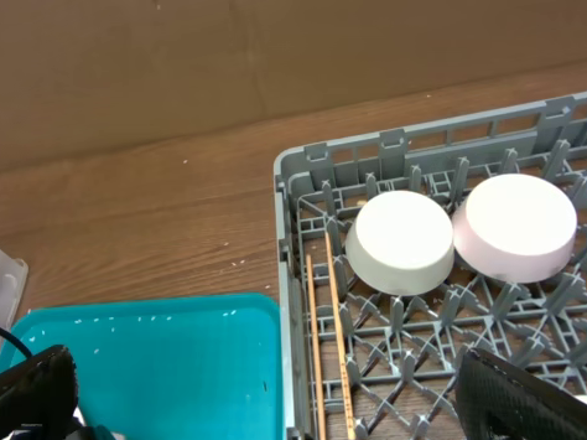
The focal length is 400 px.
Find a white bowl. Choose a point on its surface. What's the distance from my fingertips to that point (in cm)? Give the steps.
Where the fingertips would meet: at (264, 369), depth ≈ 9.5 cm
White bowl: at (399, 241), depth ≈ 41.2 cm
Forward = object depth - fingertip depth = 41.2 - 9.5 = 31.7 cm
Right of the fingertips ≈ 13.8 cm
Down from the fingertips ≈ -1.5 cm
Straight-line distance = sqrt(forward^2 + right^2 + down^2) = sqrt(31.7^2 + 13.8^2 + (-1.5)^2) = 34.6 cm
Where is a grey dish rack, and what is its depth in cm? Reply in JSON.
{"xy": [575, 324], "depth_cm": 39.8}
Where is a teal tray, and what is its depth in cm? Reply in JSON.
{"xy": [176, 357], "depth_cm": 50.4}
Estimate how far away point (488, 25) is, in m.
0.57
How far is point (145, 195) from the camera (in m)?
0.69
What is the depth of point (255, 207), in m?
0.61
